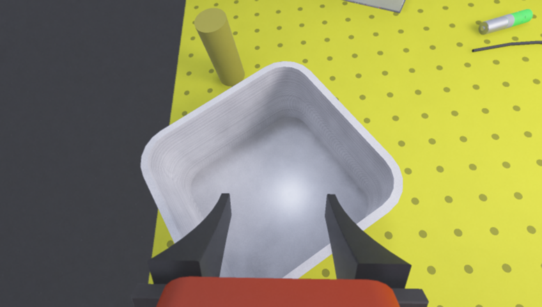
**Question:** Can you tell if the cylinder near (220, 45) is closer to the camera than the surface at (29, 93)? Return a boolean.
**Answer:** true

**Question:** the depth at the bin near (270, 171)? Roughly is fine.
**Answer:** approximately 27 cm

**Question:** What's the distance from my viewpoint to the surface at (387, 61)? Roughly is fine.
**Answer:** approximately 31 cm

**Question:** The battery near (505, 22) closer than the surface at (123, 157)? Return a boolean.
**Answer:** true

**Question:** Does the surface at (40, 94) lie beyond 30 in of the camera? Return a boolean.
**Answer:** true

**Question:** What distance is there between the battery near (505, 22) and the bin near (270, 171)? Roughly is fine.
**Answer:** approximately 30 cm

